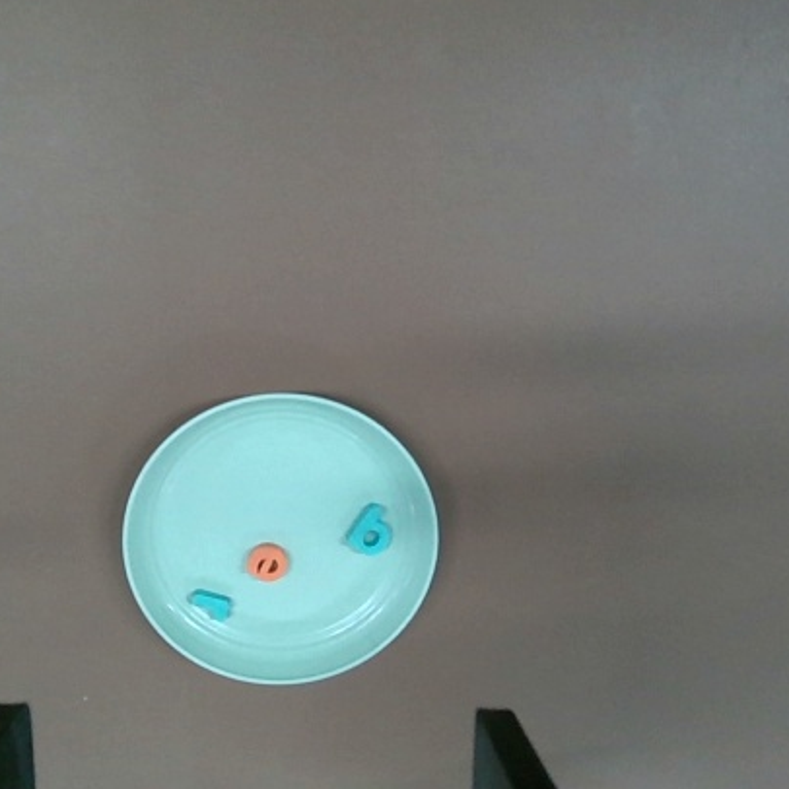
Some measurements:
In the pointing direction, the distance still to close between the jaws and the blue plate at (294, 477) is 32.1 centimeters.
To aim the arm at the blue plate, jog it 0.4 centimeters to the right and 0.7 centimeters up.
